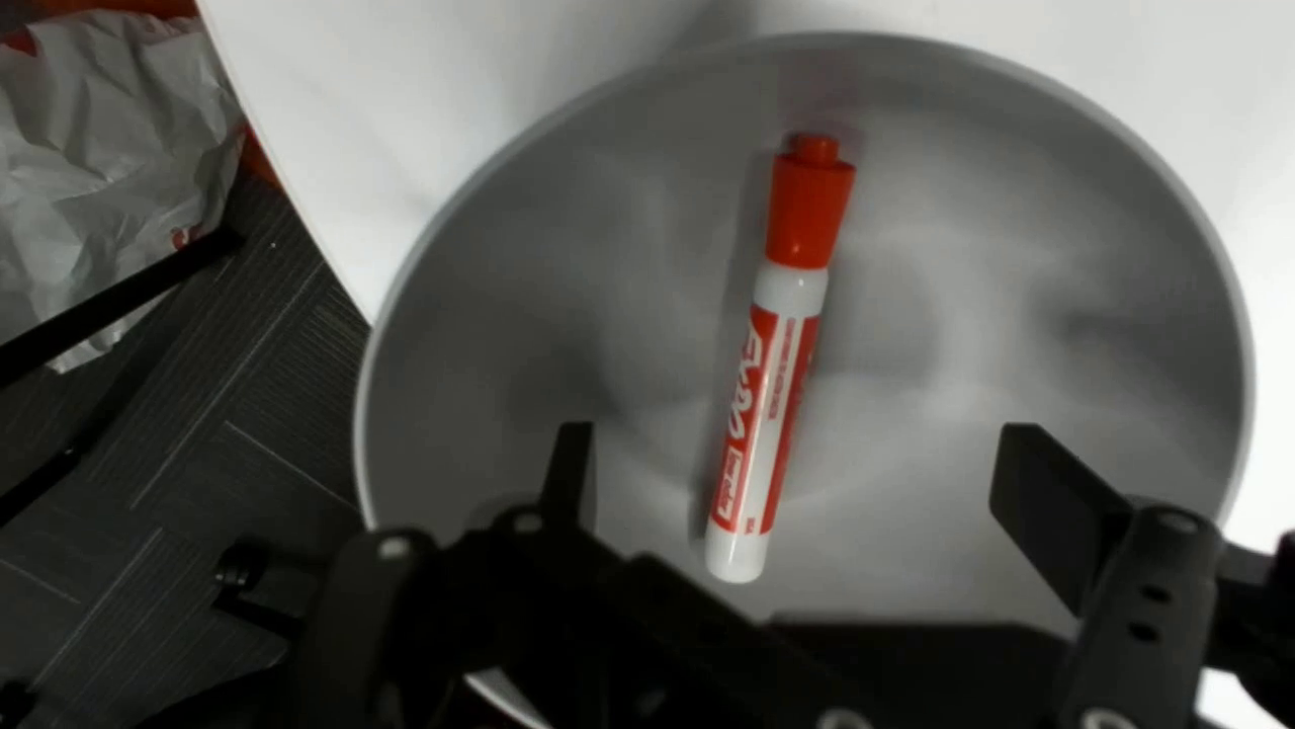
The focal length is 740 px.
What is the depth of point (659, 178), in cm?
16.1
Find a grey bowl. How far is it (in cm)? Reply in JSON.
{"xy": [505, 305], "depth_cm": 15.4}
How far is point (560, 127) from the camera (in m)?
0.114
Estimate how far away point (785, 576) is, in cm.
20.3
